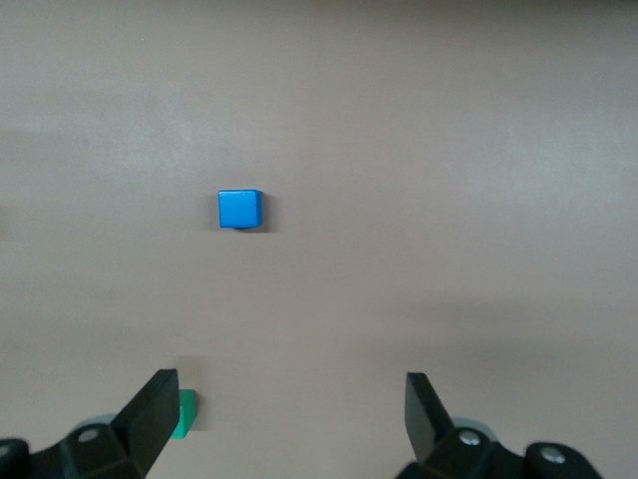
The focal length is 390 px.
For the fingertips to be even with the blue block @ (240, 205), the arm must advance 0.360 m.
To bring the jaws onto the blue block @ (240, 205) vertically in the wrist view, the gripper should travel 0.066 m up.
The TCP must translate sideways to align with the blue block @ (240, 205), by 0.093 m to the left.
